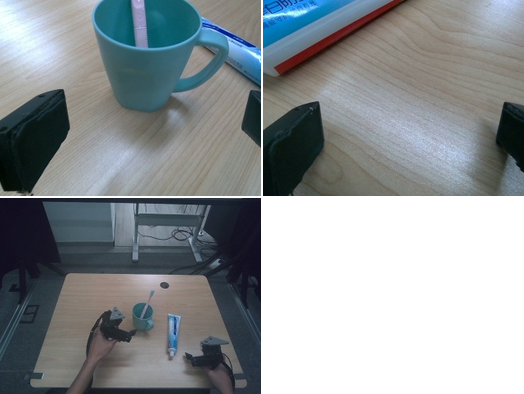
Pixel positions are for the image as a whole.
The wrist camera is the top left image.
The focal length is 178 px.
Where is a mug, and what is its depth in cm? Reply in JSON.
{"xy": [151, 61], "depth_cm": 12.7}
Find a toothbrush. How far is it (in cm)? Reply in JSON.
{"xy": [139, 22], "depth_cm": 16.6}
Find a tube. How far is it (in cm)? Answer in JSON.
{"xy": [256, 64], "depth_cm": 22.3}
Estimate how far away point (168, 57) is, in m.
0.127
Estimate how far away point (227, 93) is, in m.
0.228
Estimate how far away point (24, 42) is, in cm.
26.2
